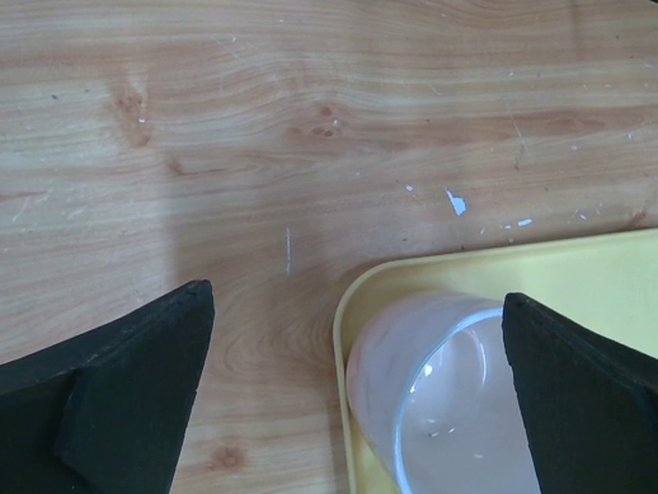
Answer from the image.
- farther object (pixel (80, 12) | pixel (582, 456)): pixel (80, 12)
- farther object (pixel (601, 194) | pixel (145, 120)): pixel (601, 194)
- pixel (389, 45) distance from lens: 25.6 centimeters
